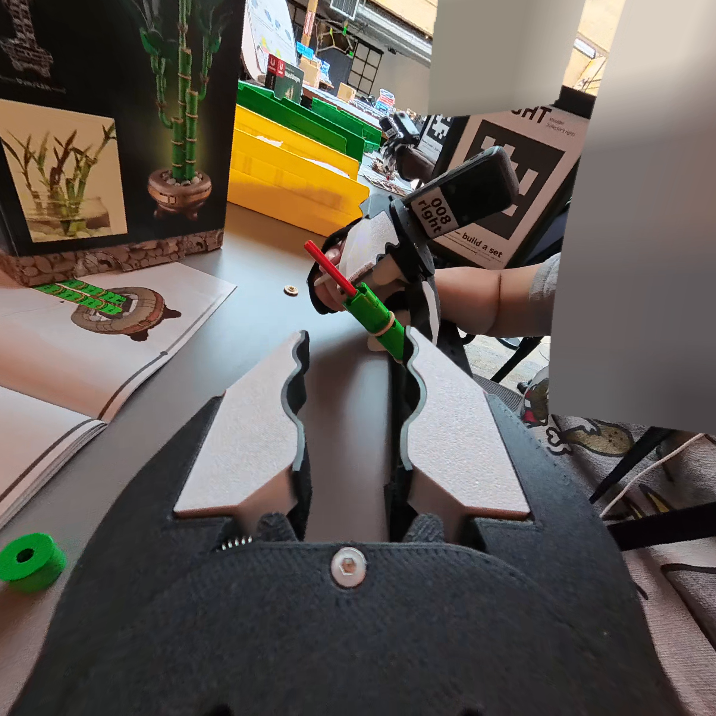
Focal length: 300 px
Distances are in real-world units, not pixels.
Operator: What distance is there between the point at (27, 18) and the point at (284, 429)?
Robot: The distance is about 266 mm.
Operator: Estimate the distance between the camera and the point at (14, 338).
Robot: Around 188 mm.
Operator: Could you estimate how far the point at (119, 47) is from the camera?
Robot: Approximately 195 mm.
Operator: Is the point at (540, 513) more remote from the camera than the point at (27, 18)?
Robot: No.
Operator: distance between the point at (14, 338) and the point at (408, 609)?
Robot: That's roughly 270 mm.
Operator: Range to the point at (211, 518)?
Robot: Estimated at 62 mm.
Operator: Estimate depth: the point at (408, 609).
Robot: Maybe 45 mm.
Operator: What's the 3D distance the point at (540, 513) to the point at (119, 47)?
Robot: About 331 mm.
